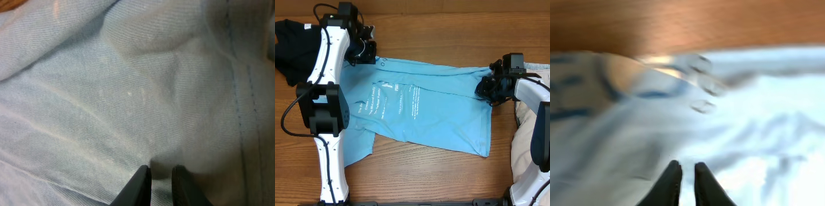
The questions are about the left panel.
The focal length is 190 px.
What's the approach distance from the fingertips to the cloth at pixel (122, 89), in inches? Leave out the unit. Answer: 0.8
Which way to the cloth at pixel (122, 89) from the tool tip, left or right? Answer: left
